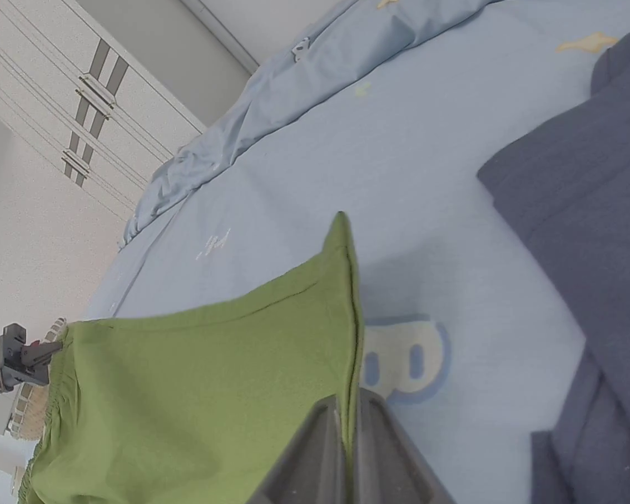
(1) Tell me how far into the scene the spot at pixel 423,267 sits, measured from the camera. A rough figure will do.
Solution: 10 centimeters.
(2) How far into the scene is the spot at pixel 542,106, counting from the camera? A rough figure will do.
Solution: 10 centimeters.
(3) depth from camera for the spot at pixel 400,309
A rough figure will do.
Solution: 10 centimeters.
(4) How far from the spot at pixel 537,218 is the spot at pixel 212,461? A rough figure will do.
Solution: 17 centimeters.
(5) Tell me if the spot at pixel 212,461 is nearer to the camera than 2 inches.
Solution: No.
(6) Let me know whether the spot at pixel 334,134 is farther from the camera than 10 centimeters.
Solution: Yes.
